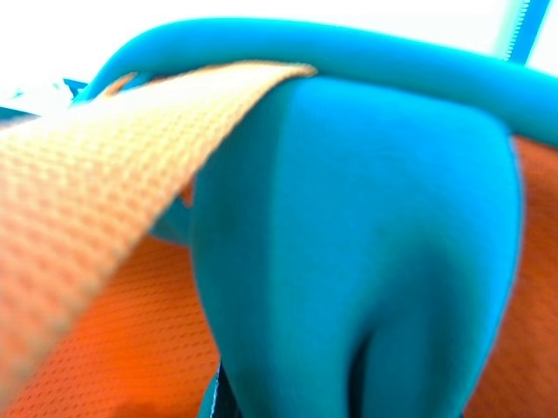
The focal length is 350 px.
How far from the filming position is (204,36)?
3.08 inches

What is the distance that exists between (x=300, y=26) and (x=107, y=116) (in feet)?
0.154

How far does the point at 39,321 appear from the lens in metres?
0.035

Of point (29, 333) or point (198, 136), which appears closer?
point (29, 333)

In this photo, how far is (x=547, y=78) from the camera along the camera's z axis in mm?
70

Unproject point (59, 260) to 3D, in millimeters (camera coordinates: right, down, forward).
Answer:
(-25, 6, 40)

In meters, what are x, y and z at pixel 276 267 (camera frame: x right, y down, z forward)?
(0.000, 0.011, 0.063)

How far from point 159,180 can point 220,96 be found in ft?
0.066

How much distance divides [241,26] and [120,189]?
5.0cm

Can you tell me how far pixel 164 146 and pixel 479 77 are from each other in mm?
65

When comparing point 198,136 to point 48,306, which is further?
point 198,136

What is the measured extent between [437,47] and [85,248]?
3.09 inches

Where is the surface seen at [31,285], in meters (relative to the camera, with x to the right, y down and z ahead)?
(-0.026, 0.008, 0.037)

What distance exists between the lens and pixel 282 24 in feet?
0.257

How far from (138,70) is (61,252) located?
58mm

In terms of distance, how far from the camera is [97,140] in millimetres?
52

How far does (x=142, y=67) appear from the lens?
0.269ft

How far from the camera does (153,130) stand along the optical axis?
0.057 meters

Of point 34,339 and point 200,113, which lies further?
point 200,113

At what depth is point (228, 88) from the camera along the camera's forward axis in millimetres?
65

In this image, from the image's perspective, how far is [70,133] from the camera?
54mm
